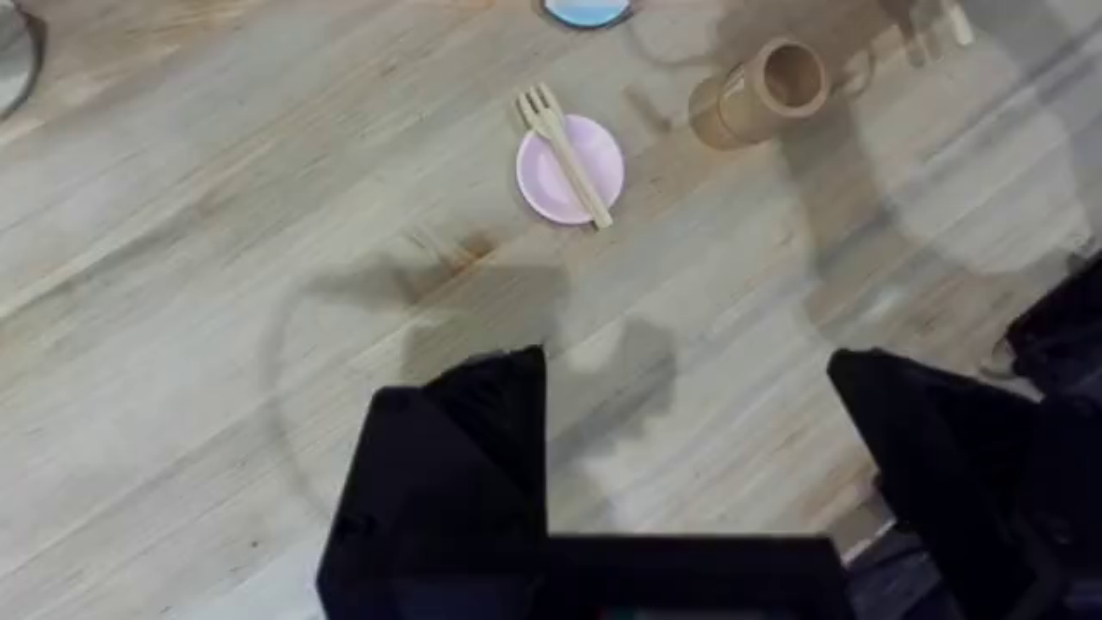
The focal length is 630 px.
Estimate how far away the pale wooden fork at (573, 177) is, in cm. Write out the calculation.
Real size ~ 11.4 cm
Edges: (529, 88), (599, 228)
Size in pixels = sqrt((599 - 529)**2 + (228 - 88)**2) = 157 px
Depth = focal length * real size / size in pixels = 630 * 11.4 / 157 = 45.7 cm
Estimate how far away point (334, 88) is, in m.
0.437
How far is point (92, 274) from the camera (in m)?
0.409
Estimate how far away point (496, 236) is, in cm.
45.4
